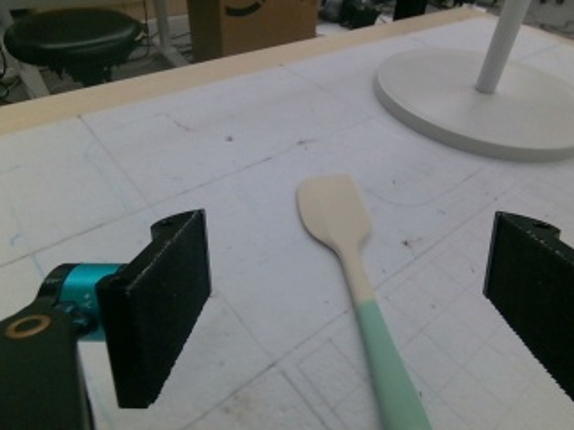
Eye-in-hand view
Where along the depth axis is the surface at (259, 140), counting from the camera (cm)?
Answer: 30.8 centimeters or so.
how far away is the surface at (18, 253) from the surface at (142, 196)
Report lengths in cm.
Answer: Estimated: 7.1 centimeters.
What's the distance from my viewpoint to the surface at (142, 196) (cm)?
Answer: That's 25.2 centimeters.
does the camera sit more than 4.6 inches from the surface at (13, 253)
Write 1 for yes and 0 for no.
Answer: 1
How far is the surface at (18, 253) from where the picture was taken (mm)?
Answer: Close to 212 millimeters.
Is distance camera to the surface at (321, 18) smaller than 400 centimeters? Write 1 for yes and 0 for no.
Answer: 1
